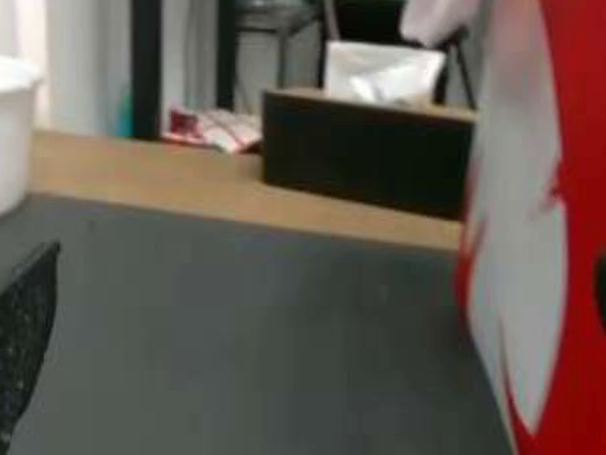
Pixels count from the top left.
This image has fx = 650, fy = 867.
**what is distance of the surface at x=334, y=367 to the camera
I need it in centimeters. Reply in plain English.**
I'd say 39 cm.

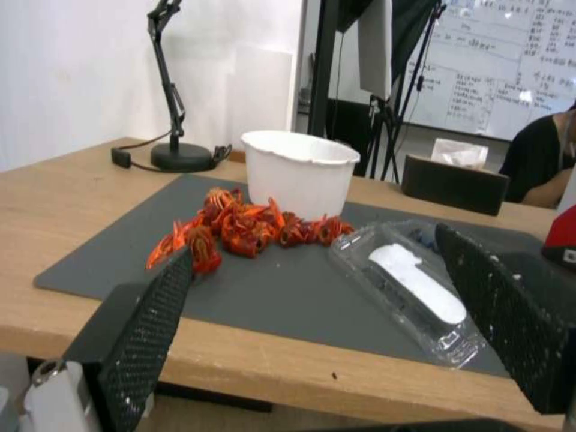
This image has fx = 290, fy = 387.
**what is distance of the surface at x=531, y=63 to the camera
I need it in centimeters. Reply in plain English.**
I'd say 234 cm.

